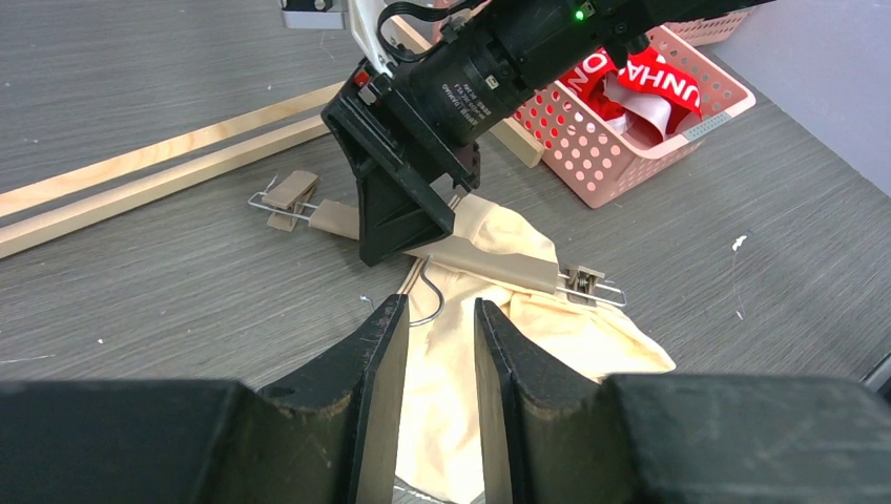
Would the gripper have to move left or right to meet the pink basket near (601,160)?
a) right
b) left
a
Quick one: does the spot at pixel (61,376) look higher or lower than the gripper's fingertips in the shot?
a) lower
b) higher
a
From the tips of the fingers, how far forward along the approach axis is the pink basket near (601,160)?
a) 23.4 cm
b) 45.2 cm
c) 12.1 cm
a
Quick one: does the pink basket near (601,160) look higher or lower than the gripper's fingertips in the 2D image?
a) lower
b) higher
b
